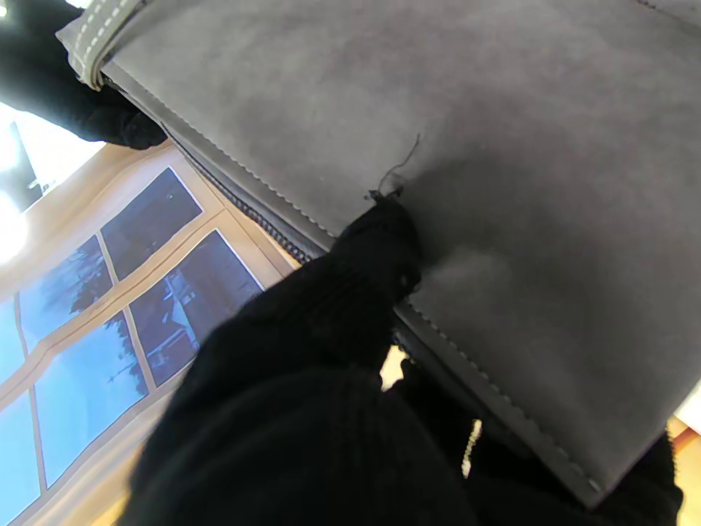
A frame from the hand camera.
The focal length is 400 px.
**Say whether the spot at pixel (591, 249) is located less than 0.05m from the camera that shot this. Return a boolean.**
false

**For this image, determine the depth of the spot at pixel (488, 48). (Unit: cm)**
It's about 14.0cm away.

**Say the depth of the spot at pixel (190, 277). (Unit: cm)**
It's roughly 75.1cm from the lens.

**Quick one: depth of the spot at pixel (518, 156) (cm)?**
The depth is 12.3cm.

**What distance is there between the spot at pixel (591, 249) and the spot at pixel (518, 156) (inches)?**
Close to 1.5in.

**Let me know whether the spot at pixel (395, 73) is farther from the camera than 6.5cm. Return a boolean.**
true

